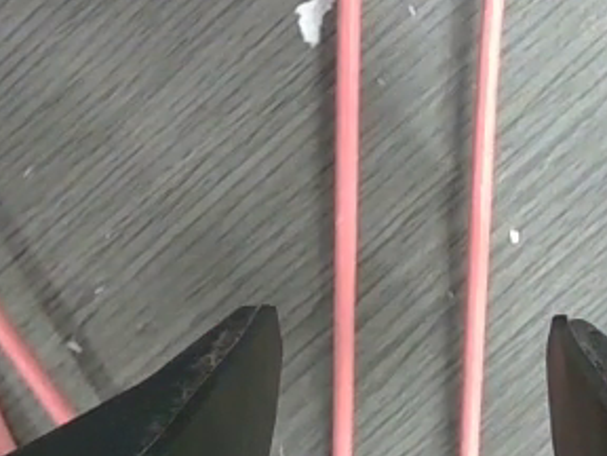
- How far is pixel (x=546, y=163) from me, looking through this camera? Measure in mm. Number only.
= 193
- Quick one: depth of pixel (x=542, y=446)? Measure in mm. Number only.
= 211
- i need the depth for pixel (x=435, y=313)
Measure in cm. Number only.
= 20.0
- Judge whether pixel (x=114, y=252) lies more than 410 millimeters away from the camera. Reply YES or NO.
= NO.
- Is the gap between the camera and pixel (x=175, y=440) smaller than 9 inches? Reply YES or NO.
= YES.
